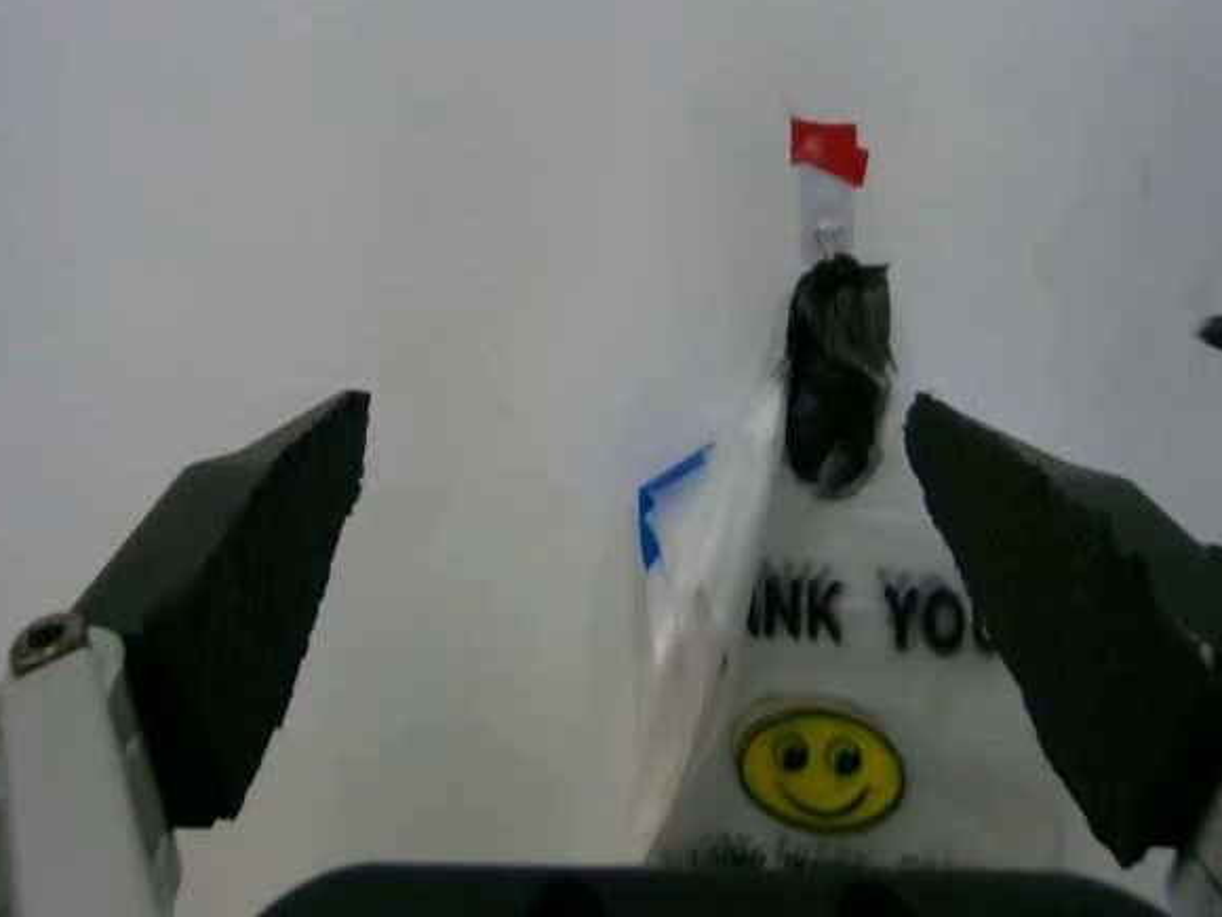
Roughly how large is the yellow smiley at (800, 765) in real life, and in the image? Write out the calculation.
Physical size ≈ 11.0 cm
Edges: (739, 763), (903, 770)
Size in the image = √((903 - 739)² + (770 - 763)²) = 164 px
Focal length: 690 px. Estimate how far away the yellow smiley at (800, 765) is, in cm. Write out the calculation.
Depth = focal length × physical size / size in the image = 690 × 11.0 / 164 = 46.3 cm
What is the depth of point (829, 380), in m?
0.460
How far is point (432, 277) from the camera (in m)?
0.453
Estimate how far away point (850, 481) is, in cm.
47.3
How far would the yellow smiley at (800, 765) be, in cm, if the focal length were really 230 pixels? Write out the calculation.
Depth = focal length × physical size / size in the image = 230 × 11.0 / 164 = 15.4 cm
